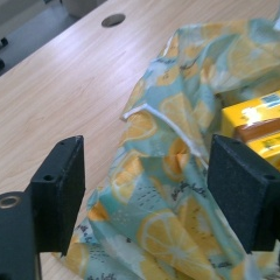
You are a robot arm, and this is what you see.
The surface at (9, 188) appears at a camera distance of 293mm.
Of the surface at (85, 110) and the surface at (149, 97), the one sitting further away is the surface at (85, 110).
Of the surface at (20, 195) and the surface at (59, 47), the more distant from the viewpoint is the surface at (59, 47).
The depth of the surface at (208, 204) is 182mm.
